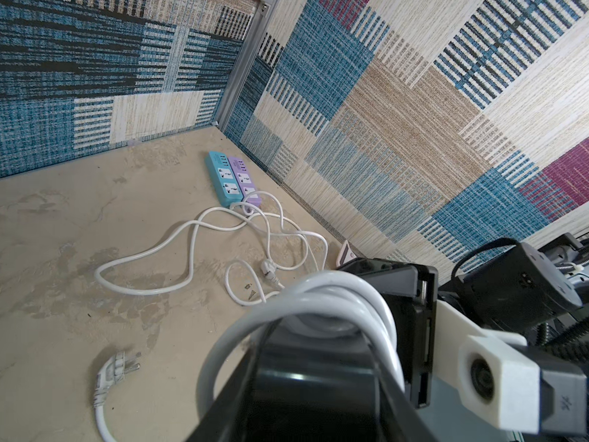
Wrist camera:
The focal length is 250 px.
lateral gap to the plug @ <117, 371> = 256 mm left
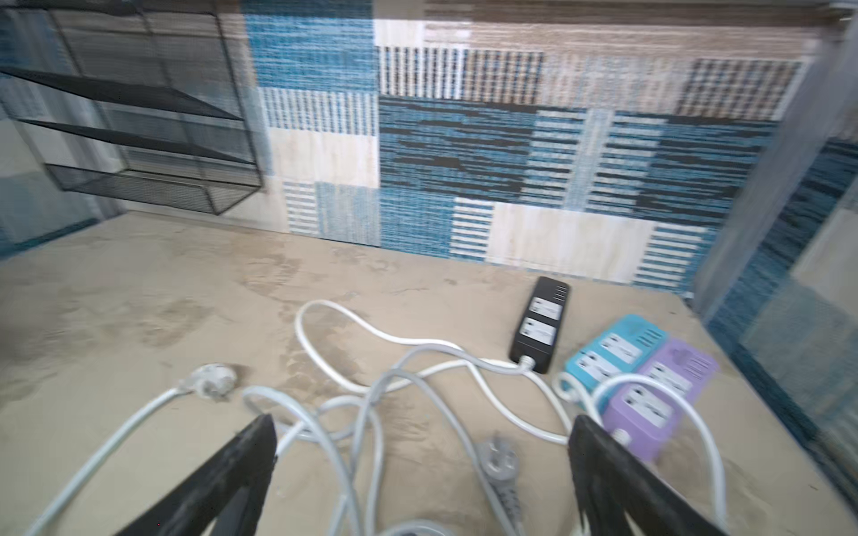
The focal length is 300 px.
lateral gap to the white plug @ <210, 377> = 218 mm left
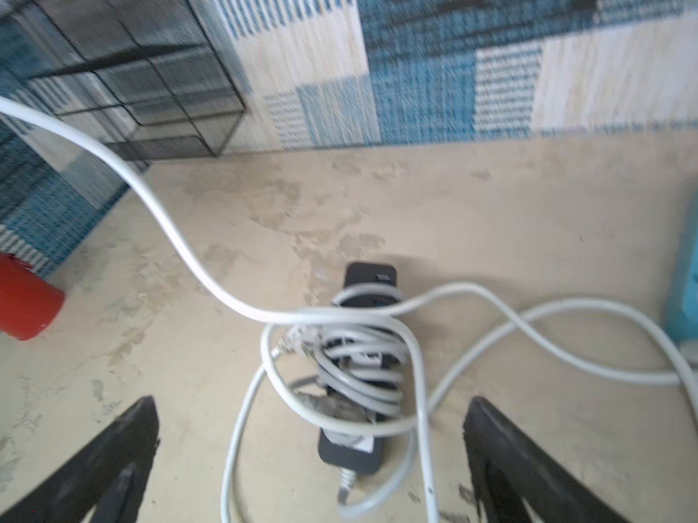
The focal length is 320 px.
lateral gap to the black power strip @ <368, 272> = 52 mm right
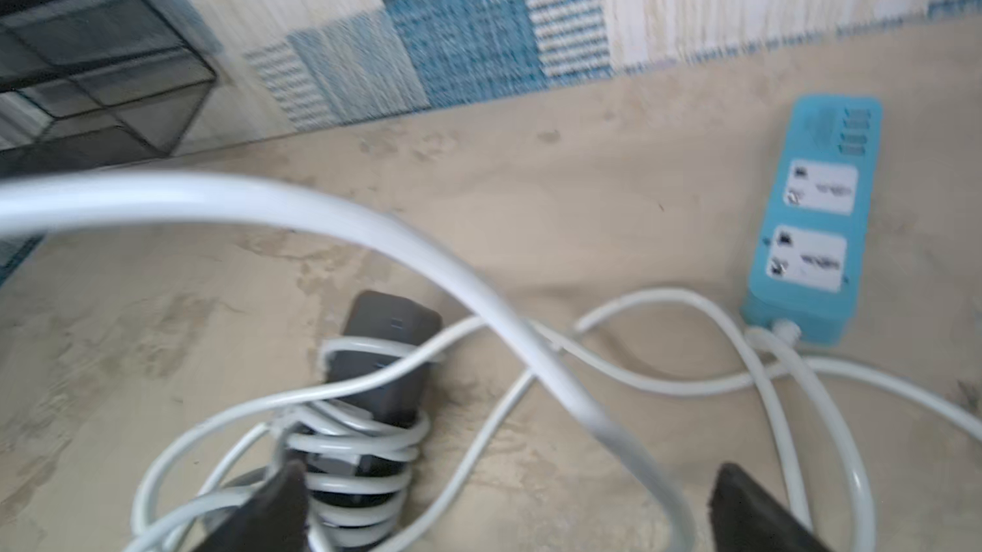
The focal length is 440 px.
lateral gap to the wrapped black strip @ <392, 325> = 72 mm left
